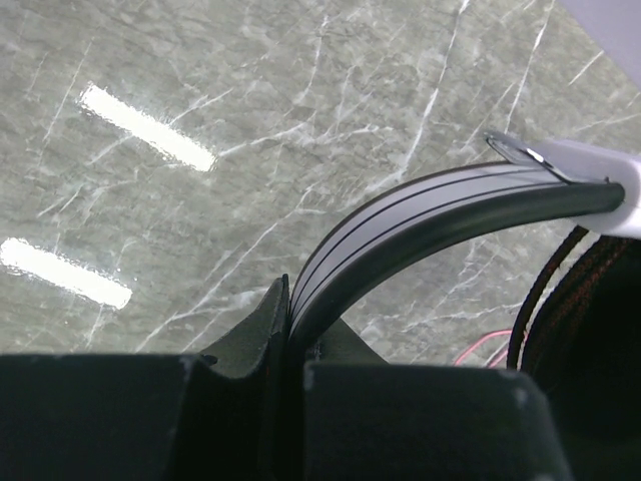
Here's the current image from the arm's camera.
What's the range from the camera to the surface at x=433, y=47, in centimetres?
39.1 centimetres
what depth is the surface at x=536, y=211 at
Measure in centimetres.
7.8 centimetres
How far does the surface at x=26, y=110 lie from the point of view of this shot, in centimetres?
29.4 centimetres
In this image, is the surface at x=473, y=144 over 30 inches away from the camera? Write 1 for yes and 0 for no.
0
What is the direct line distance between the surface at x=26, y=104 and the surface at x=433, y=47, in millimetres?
361 millimetres
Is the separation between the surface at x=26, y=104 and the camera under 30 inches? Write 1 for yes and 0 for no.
1
